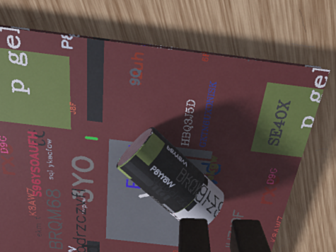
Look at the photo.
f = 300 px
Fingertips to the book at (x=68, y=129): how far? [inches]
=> The fingertips are 3.6 inches from the book at (x=68, y=129).
